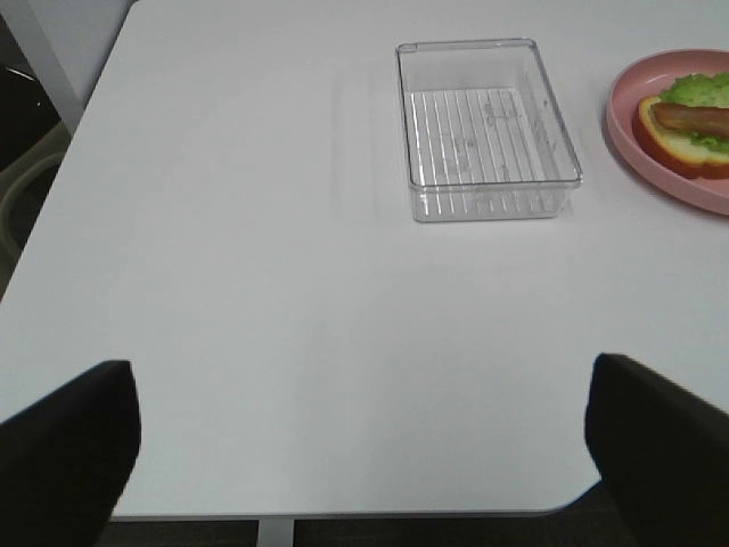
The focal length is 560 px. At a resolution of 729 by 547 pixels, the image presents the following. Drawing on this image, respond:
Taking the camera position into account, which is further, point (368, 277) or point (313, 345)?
point (368, 277)

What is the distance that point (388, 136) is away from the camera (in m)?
0.536

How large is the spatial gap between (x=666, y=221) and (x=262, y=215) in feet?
1.103

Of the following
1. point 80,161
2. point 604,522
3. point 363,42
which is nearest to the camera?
point 604,522

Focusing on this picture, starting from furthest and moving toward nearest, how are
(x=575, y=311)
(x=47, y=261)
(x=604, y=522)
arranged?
(x=47, y=261)
(x=575, y=311)
(x=604, y=522)

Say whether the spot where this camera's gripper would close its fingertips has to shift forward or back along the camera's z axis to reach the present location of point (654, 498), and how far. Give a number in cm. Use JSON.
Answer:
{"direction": "back", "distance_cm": 2.2}

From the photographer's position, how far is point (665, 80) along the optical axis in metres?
0.560

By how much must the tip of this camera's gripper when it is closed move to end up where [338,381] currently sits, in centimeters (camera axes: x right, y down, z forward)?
(-1.6, 6.0, 26.7)

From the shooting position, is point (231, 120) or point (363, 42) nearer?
point (231, 120)

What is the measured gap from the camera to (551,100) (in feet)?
1.591

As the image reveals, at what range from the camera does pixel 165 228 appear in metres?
0.473

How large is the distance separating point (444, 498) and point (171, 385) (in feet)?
0.641

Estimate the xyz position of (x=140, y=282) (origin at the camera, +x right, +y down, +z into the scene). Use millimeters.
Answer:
(-173, 26, 441)

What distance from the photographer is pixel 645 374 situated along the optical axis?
10.7 cm

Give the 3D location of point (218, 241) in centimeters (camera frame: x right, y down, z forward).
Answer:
(-11.9, -0.6, 46.4)

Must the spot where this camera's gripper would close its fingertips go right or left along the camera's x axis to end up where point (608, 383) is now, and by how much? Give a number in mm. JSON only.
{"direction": "right", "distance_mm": 49}

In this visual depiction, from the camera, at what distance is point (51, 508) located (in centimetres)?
8.9

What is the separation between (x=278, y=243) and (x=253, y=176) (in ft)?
0.267

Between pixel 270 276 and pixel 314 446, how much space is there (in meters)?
0.139

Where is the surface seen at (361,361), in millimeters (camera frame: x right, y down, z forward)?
(0, 80, 396)

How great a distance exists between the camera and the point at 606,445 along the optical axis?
0.114 m

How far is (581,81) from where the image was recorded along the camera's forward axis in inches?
22.75

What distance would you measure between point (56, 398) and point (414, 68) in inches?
20.23

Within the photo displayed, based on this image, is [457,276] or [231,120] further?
[231,120]

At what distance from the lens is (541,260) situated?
44.6 centimetres

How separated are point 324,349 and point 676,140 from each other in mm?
350

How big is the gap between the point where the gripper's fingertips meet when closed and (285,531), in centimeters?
26.4
